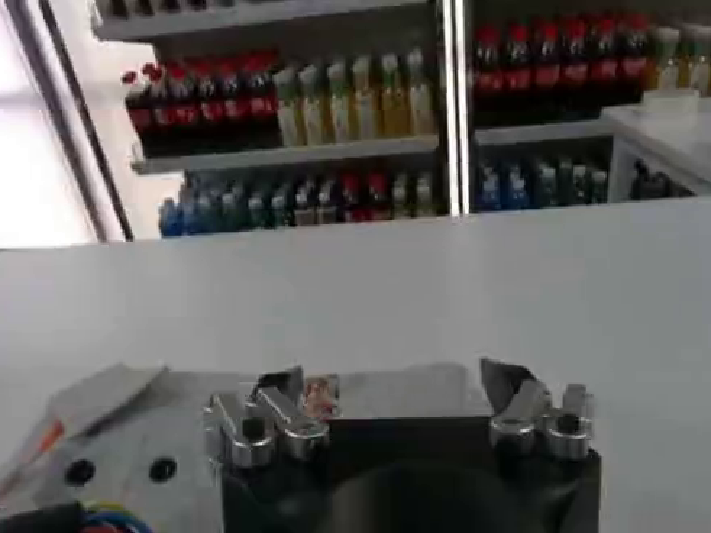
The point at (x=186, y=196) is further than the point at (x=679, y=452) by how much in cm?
137.8

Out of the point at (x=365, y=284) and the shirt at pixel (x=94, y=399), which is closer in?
shirt at pixel (x=94, y=399)

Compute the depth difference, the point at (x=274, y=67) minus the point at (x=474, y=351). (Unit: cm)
99.8

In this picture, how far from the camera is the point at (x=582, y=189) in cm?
126.0

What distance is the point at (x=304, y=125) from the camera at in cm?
132.4

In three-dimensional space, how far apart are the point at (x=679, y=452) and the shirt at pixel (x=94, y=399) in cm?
37.9

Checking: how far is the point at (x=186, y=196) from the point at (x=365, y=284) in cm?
132.3

